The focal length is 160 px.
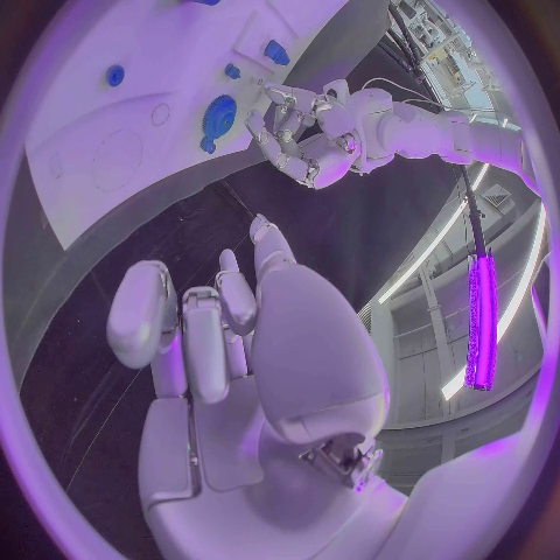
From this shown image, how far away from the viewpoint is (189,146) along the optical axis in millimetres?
192

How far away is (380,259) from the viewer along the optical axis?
105.3cm

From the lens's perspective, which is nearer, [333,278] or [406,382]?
[333,278]

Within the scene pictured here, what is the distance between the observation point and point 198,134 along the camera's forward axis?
0.189 metres

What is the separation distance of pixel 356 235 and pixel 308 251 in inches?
14.07

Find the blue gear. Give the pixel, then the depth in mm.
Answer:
[218, 118], 175 mm

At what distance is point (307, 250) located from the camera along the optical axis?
1100 millimetres

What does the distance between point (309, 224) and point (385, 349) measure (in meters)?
2.174

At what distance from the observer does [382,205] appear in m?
0.880

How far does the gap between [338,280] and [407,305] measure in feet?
7.876

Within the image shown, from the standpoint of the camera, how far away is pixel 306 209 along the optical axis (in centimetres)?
96.6

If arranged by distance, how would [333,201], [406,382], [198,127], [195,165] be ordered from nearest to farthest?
1. [198,127]
2. [195,165]
3. [333,201]
4. [406,382]

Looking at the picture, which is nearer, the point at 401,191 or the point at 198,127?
the point at 198,127

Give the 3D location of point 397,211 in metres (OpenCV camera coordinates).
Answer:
(0.861, -0.383, 0.872)

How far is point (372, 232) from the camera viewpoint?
975 millimetres

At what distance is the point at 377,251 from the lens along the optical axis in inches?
40.55

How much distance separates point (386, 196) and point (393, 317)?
96.85 inches

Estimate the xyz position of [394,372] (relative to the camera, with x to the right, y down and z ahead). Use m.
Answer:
(2.087, 1.298, 2.085)
